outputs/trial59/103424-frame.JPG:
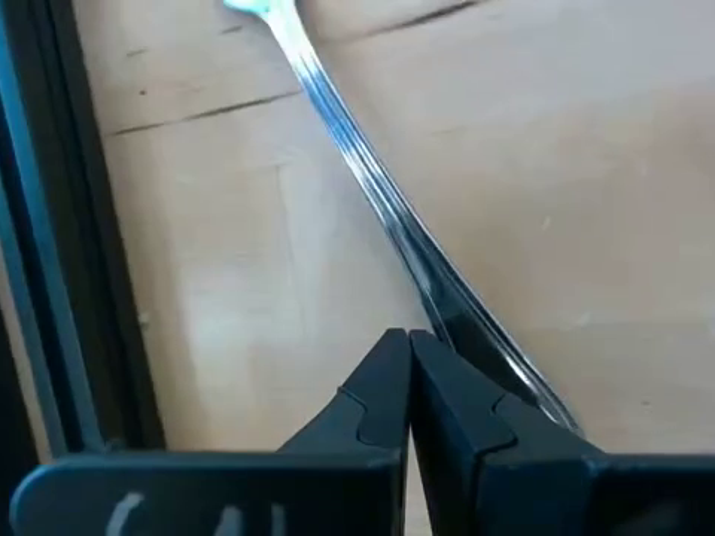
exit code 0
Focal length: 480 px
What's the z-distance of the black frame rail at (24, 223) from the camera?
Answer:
About 132 millimeters.
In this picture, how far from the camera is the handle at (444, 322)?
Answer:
About 112 millimeters.
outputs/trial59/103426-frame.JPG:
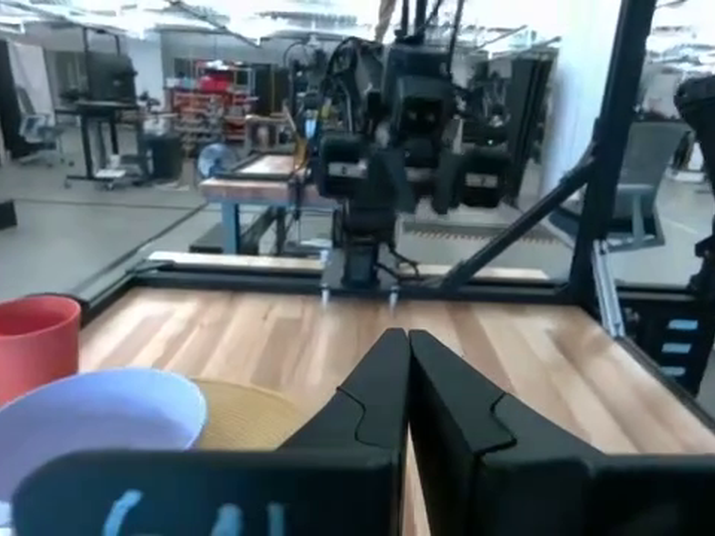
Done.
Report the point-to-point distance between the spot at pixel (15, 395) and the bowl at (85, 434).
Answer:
About 79 millimeters.
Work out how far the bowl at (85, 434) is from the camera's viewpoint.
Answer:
About 409 millimeters.
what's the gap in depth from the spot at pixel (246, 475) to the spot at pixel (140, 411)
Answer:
About 393 millimeters.
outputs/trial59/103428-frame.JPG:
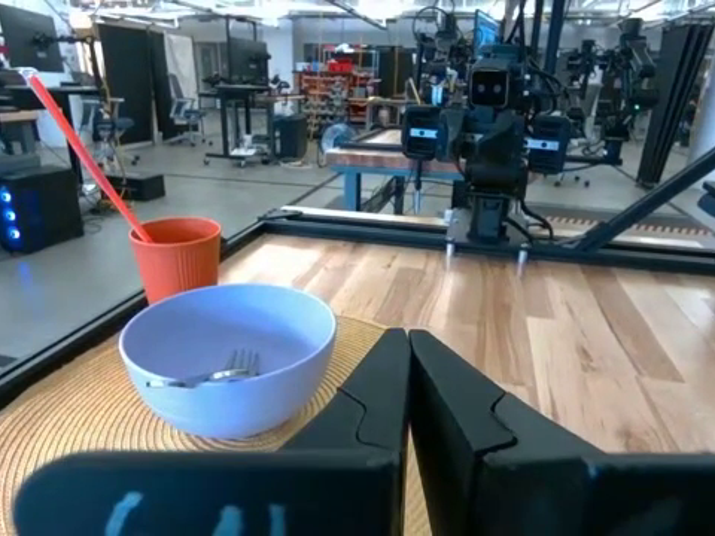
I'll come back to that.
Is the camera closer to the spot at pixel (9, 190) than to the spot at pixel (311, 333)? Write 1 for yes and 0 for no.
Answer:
0
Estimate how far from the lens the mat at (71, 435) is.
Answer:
About 359 millimeters.
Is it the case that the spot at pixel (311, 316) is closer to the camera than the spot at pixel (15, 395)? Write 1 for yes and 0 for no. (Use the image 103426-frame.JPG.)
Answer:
0
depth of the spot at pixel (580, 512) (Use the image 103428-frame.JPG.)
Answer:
About 38 millimeters.
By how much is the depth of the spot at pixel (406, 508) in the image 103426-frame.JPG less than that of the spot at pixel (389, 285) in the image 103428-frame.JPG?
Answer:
258 millimeters.
